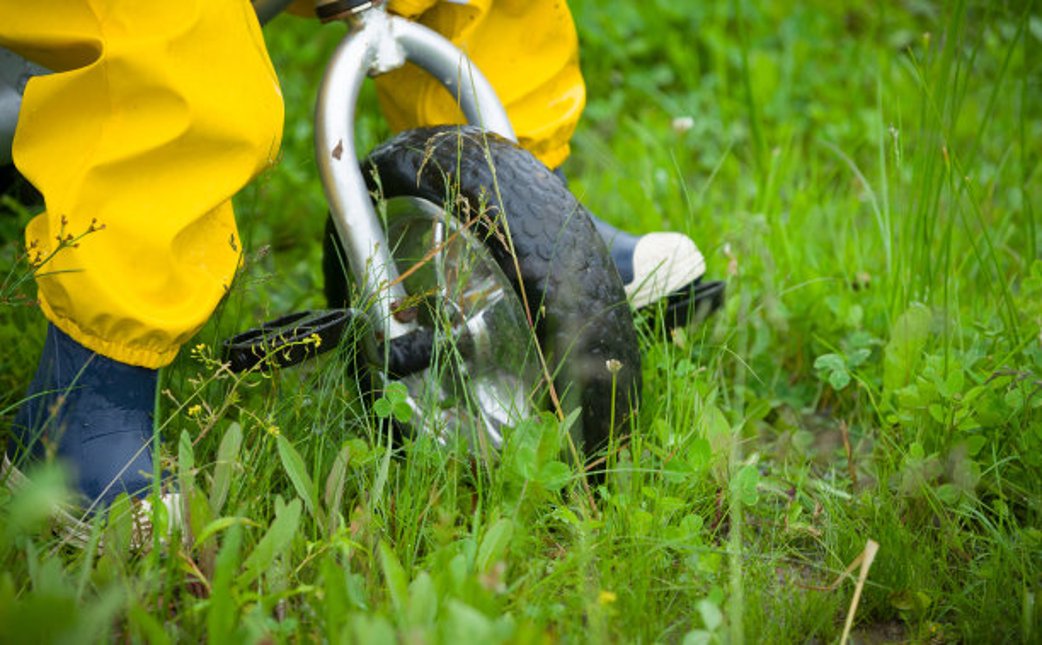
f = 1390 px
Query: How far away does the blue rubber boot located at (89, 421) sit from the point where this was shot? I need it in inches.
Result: The photo places the blue rubber boot located at (89, 421) at a depth of 33.7 inches.
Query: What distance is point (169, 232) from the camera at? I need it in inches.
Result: The z-distance from the camera to point (169, 232) is 32.2 inches.
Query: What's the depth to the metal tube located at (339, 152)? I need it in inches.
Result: From the lens, the metal tube located at (339, 152) is about 34.4 inches away.
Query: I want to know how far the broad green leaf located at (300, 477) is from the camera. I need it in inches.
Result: The broad green leaf located at (300, 477) has a depth from the camera of 32.3 inches.
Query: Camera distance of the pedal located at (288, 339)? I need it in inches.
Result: From the viewpoint of this photo, the pedal located at (288, 339) is 33.1 inches away.
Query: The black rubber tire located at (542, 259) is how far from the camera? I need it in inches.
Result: The distance from the camera to the black rubber tire located at (542, 259) is 32.8 inches.
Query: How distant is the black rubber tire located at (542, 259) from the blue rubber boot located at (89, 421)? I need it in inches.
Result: The distance from the blue rubber boot located at (89, 421) to the black rubber tire located at (542, 259) is 11.7 inches.
